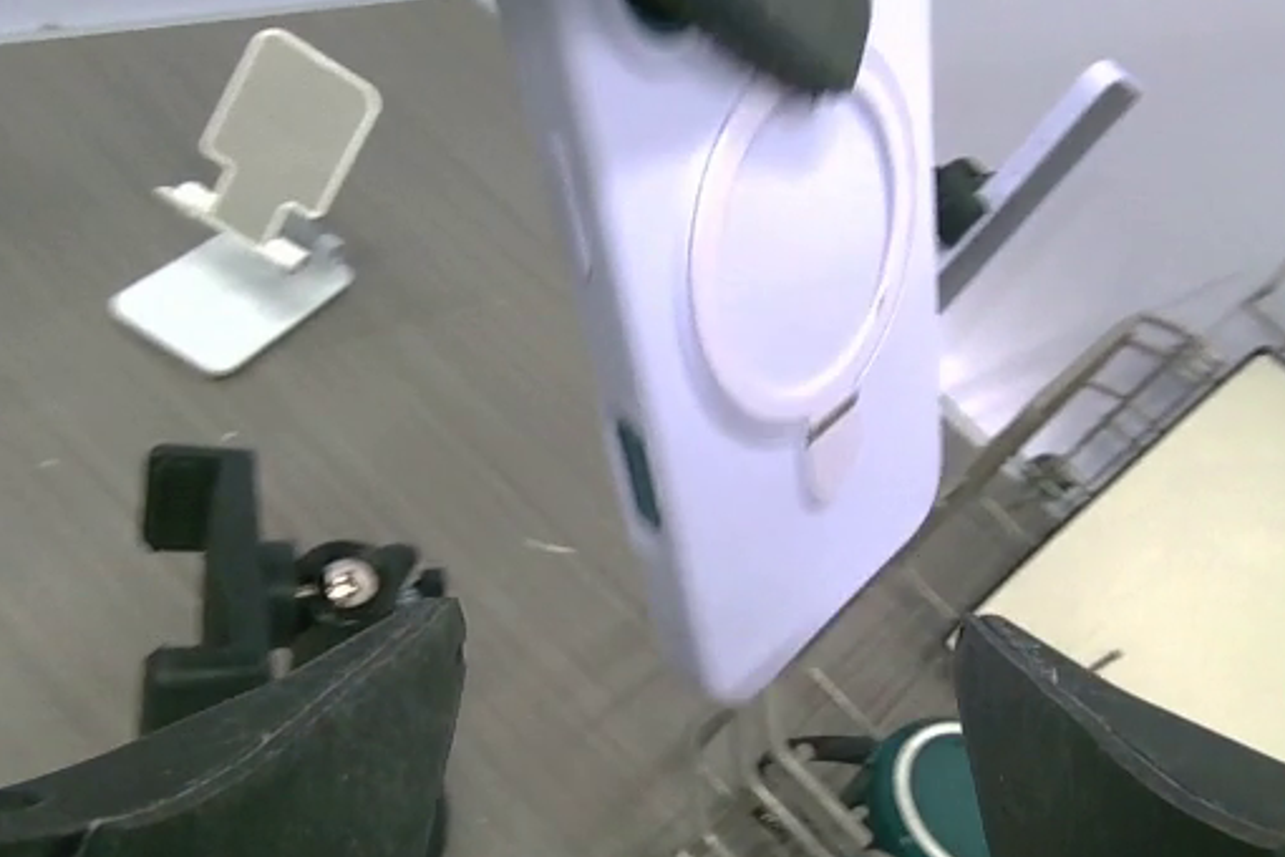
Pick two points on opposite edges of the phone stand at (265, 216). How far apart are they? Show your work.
Real size ≈ 15.7 cm
Endpoints: (179, 356), (354, 76)
Size in pixels = √((354 - 179)² + (356 - 76)²) = 330 px
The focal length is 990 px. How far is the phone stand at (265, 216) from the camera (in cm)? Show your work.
Distance = focal length × real size / size in pixels = 990 × 15.7 / 330 = 47.1 cm
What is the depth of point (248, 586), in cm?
22.2
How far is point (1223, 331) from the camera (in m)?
0.615
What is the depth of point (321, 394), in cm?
49.6
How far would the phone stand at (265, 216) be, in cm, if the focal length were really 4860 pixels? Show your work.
Distance = focal length × real size / size in pixels = 4860 × 15.7 / 330 = 231.2 cm
